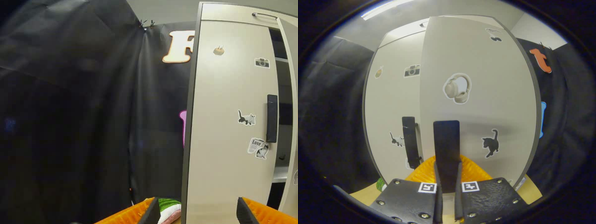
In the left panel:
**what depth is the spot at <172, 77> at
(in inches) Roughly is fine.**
35 in

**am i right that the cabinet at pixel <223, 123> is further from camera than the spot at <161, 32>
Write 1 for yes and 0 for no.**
0

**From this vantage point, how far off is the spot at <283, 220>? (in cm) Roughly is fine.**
5 cm

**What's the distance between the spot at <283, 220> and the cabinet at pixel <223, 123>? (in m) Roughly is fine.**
0.34 m

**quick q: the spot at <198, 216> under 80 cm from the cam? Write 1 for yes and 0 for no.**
1

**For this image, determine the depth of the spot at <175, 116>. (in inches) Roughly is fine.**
34 in

